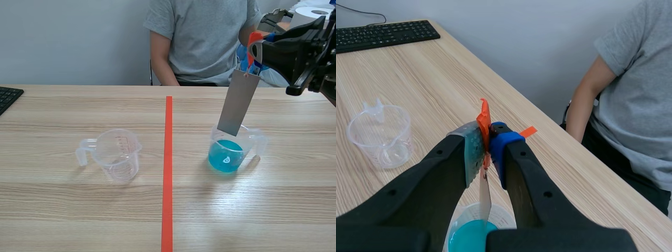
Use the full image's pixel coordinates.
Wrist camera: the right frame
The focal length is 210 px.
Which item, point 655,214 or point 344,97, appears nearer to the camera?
point 655,214

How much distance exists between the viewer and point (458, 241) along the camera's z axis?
29.0 cm

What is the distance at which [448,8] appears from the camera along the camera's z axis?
0.782 metres

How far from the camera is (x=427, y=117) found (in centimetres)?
47.7

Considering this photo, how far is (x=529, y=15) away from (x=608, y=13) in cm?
29.7

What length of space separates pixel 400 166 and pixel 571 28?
30.76 inches

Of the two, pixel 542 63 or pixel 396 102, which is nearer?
pixel 396 102

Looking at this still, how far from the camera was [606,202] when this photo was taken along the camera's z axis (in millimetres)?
407

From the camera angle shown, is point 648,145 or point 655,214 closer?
point 655,214

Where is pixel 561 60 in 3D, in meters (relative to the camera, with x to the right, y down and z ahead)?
(0.243, -0.286, 0.917)

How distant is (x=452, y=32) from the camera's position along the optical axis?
845 mm

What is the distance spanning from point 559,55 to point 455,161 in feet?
2.966

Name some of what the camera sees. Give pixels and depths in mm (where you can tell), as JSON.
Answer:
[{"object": "black keyboard", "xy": [383, 36], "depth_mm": 647}, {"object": "grey T-shirt", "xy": [635, 94], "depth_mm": 627}, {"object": "blue-liquid measuring cup", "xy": [473, 231], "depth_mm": 303}, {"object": "empty measuring cup", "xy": [381, 135], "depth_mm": 402}, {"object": "flat grey metal strip", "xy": [484, 196]}]

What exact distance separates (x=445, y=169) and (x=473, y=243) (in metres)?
0.261

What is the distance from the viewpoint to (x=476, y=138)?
0.114 m

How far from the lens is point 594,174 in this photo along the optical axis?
44.7cm

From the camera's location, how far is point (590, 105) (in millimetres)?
715

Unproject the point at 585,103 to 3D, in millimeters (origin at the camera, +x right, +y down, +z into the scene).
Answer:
(272, -74, 711)
